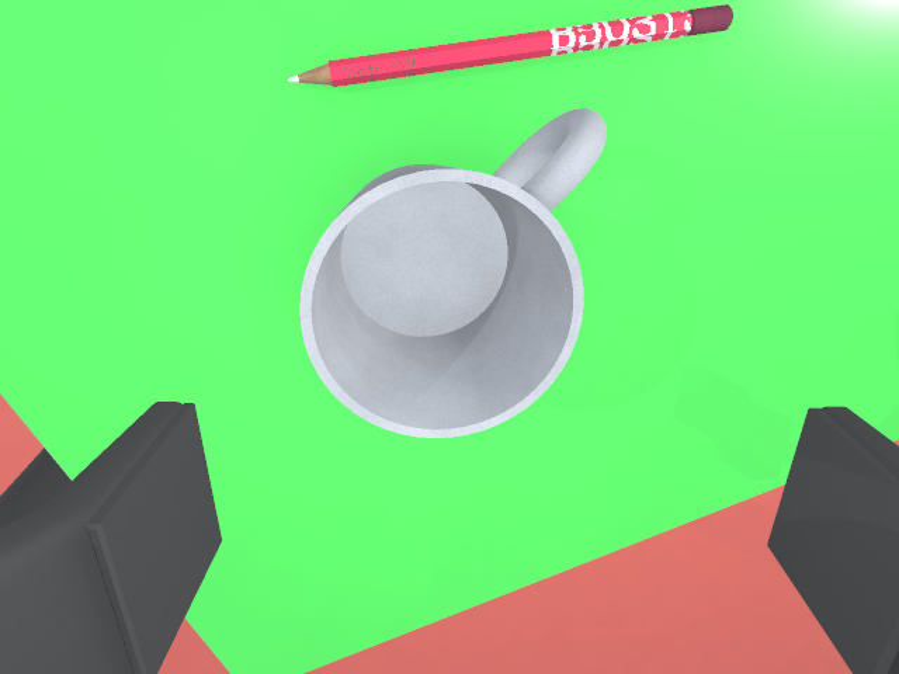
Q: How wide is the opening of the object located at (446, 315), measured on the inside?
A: 6.8 cm
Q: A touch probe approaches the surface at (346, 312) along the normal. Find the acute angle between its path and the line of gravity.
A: 85°
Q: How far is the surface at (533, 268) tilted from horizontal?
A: 85°
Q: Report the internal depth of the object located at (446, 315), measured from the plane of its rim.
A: 5.6 cm
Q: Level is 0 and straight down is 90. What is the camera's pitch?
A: 66°
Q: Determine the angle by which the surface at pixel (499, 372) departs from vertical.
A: 5°
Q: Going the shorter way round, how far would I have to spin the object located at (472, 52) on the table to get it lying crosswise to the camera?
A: 8°
